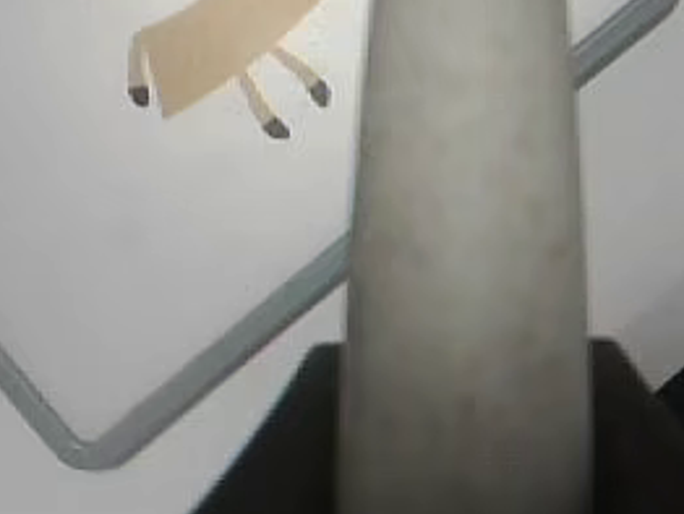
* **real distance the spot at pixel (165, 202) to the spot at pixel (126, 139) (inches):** 0.8
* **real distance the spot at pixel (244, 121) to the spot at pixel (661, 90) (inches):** 4.6
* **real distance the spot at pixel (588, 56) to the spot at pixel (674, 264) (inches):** 2.5
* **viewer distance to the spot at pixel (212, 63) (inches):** 14.2
